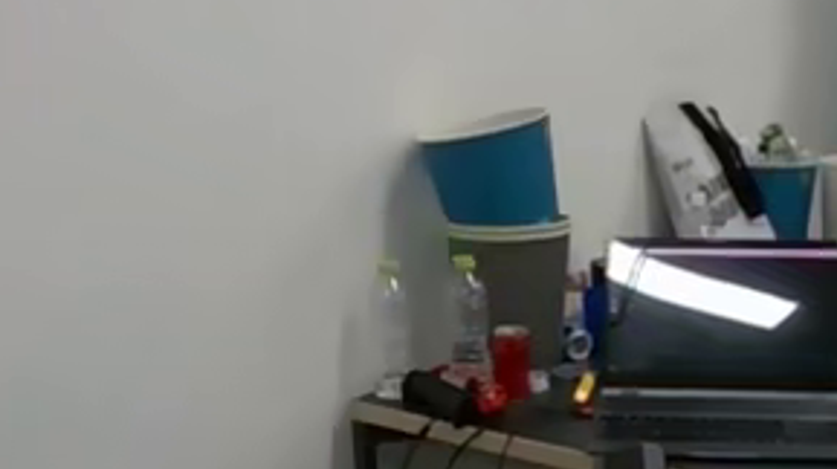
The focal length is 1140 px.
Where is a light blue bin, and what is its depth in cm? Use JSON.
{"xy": [514, 163], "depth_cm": 168.2}
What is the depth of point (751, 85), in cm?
265.3
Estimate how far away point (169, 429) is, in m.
1.430
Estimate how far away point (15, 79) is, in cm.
119.1
